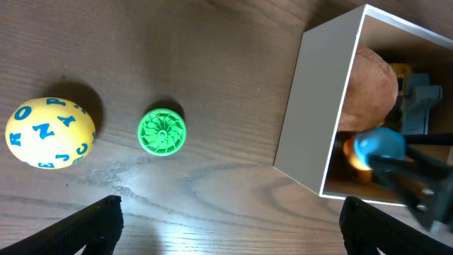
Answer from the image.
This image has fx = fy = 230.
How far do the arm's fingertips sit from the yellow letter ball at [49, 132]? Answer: 17.4cm.
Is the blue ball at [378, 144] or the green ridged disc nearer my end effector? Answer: The green ridged disc.
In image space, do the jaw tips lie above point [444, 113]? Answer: No.
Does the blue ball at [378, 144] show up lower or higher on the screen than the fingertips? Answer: Higher.
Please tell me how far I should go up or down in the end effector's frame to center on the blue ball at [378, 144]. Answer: Down 5.5cm.
